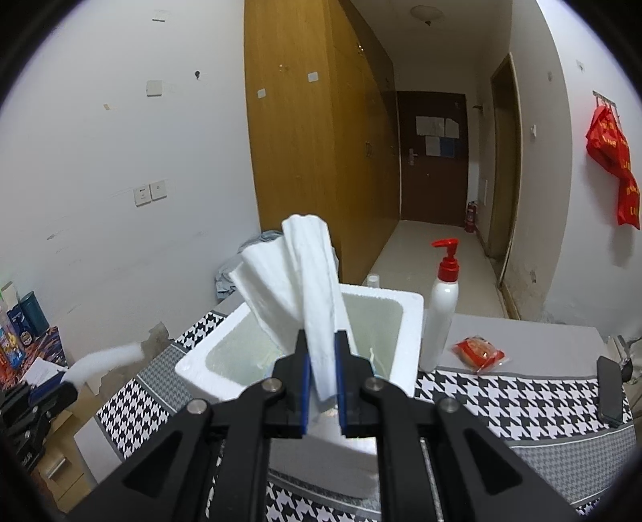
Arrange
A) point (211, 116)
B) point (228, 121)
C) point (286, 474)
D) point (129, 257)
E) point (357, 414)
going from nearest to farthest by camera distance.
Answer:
point (357, 414) < point (286, 474) < point (129, 257) < point (211, 116) < point (228, 121)

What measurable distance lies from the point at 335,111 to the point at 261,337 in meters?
1.32

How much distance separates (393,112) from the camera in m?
2.65

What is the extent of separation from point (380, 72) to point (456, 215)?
2335mm

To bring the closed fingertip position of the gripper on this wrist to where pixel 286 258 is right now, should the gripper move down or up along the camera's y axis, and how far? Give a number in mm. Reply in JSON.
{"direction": "up", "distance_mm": 45}

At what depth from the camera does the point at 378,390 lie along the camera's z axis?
75 mm

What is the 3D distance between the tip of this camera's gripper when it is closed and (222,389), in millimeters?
86

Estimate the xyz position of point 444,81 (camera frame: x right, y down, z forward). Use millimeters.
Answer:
(1774, -2760, 2393)

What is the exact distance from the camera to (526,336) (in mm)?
345

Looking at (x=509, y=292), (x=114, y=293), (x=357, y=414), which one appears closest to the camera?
(x=357, y=414)

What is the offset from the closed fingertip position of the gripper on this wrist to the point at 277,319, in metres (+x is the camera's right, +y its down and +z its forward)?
(-0.026, -0.010, 0.007)

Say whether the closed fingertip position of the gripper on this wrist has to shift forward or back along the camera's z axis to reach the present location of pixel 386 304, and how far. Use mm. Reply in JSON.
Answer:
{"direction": "forward", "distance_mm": 113}

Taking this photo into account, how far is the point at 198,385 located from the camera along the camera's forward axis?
0.15 metres

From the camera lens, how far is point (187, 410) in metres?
0.06

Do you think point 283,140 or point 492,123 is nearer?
point 283,140

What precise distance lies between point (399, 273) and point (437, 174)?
6.557ft

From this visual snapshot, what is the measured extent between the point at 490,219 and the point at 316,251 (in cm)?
286.5

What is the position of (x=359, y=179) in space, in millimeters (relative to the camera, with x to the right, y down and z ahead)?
(275, -675, 1670)

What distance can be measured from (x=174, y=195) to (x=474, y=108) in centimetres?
373.7

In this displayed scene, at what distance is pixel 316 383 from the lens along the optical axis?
0.10 meters

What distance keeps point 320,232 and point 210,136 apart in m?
1.35

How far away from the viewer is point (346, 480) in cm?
14.5

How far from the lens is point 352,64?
4.133 feet

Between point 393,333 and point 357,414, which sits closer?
point 357,414

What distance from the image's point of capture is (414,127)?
2956 mm

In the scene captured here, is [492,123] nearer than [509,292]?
No

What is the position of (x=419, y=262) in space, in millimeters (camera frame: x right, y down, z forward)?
(996, -108, 2356)
